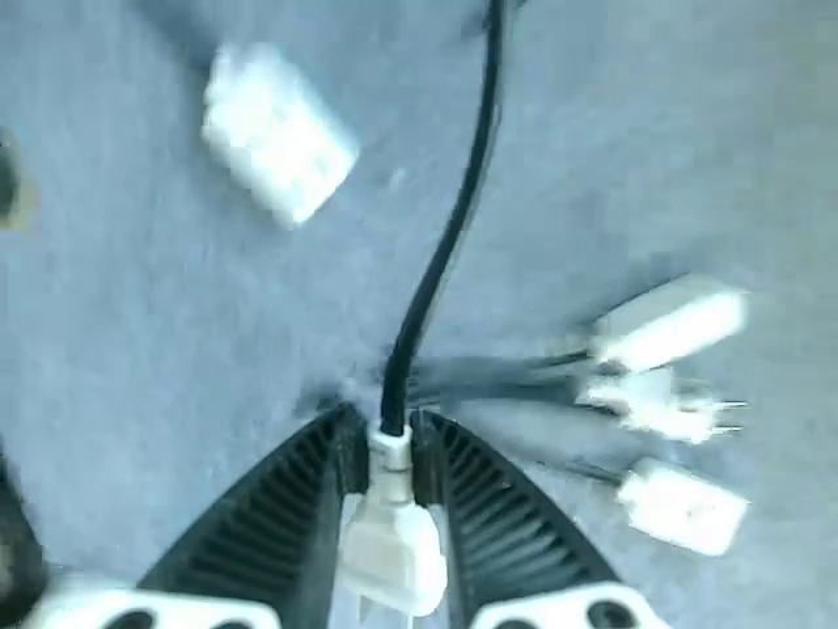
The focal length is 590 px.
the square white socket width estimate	3.3 cm
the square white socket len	5.6 cm
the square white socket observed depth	26.6 cm
